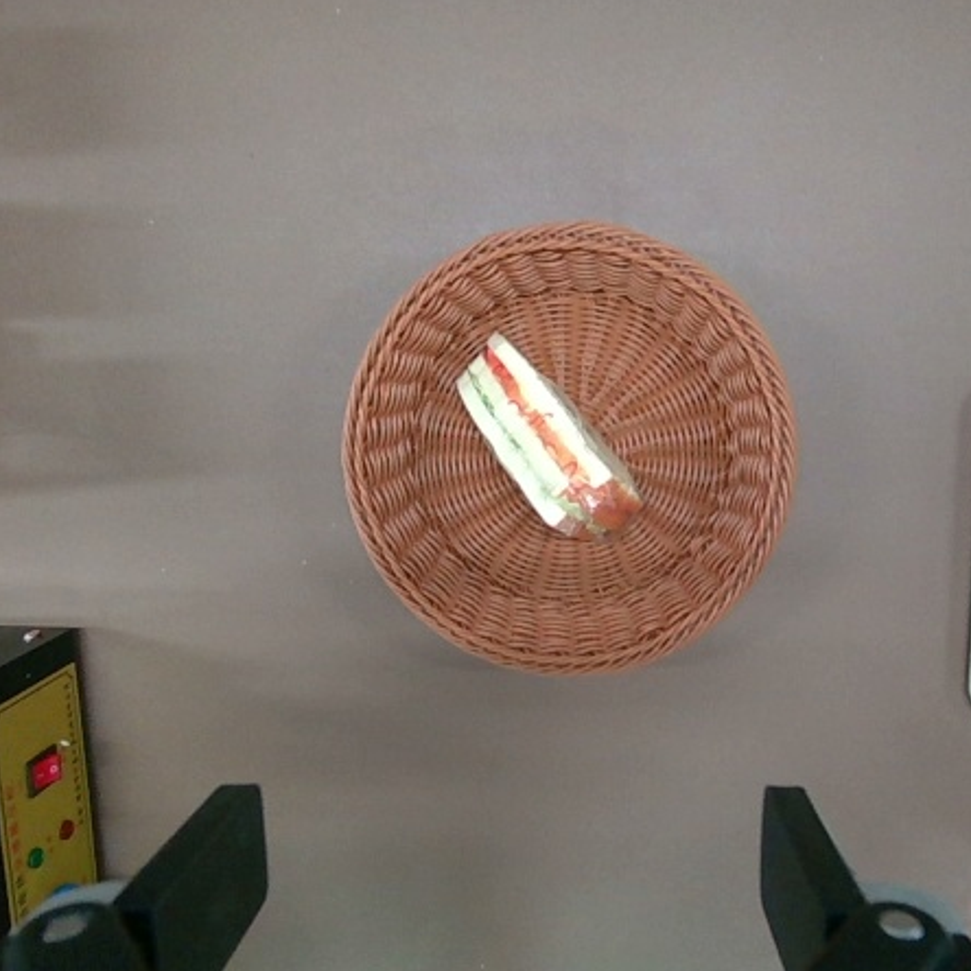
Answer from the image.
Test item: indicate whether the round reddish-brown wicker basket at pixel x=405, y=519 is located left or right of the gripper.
left
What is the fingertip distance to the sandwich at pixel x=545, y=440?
351 millimeters
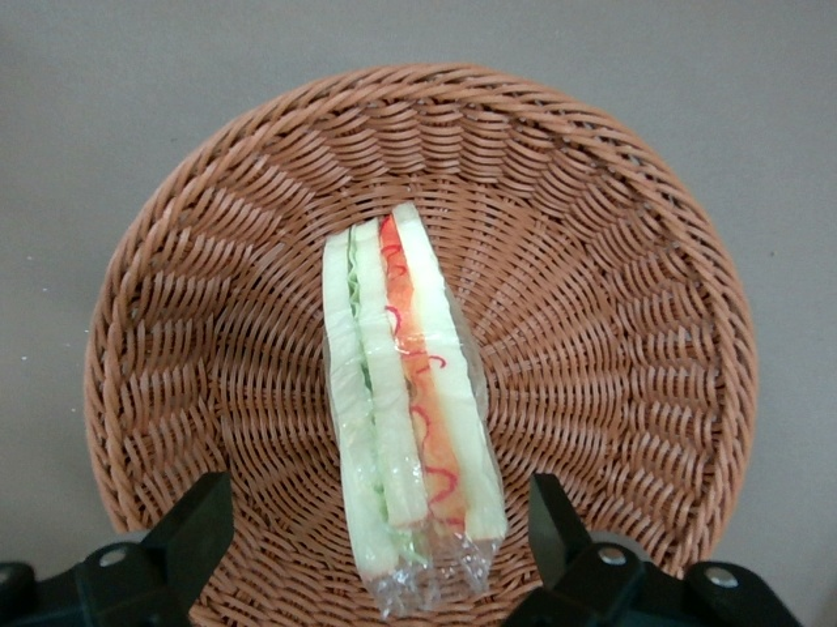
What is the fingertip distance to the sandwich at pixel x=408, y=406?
25 millimeters
